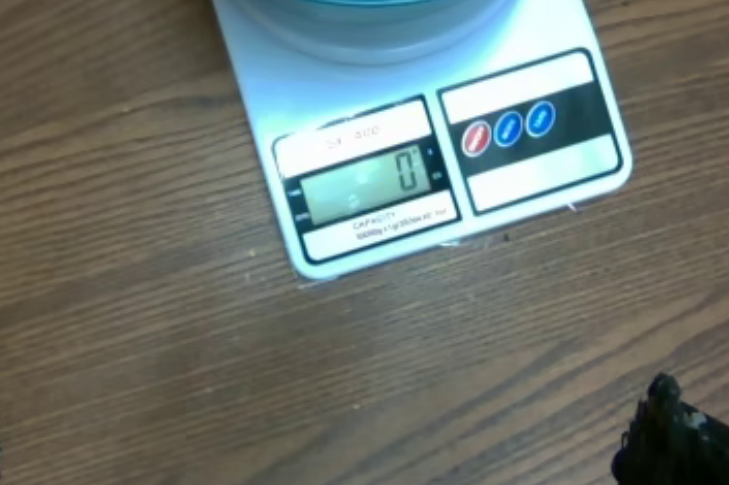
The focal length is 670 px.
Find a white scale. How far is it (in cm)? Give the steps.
Position in the image: (457, 139)
Opposite edges: (252, 123), (588, 22)
Size in pixels = √((588 - 252)² + (123 - 22)²) = 351 px
Physical size ≈ 15.0 cm
Distance = focal length · physical size / size in pixels = 670 · 15.0 / 351 = 28.6 cm
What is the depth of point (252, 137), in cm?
30.6
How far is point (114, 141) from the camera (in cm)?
30.4
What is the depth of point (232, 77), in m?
0.307
